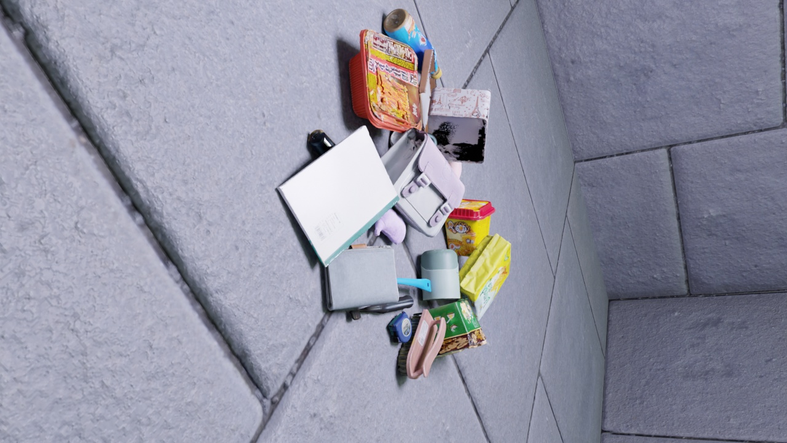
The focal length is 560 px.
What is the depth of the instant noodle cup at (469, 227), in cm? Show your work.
Edges: (468, 199), (468, 256)
Real size ~ 13.9 cm
Size in the image = 256 - 199 = 57 px
Depth = focal length * real size / size in the image = 560 * 13.9 / 57 = 136.6 cm
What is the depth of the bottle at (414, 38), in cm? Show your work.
Edges: (384, 17), (441, 75)
Real size ~ 18.8 cm
Size in the image = sqrt((441 - 384)**2 + (75 - 17)**2) = 81 px
Depth = focal length * real size / size in the image = 560 * 18.8 / 81 = 130.0 cm
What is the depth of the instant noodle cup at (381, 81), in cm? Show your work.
Edges: (384, 35), (384, 129)
Real size ~ 18.2 cm
Size in the image = 129 - 35 = 94 px
Depth = focal length * real size / size in the image = 560 * 18.2 / 94 = 108.4 cm
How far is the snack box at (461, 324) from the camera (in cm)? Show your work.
Edges: (438, 354), (486, 341)
Real size ~ 11.0 cm
Size in the image = sqrt((486 - 438)**2 + (354 - 341)**2) = 50 px
Depth = focal length * real size / size in the image = 560 * 11.0 / 50 = 123.2 cm
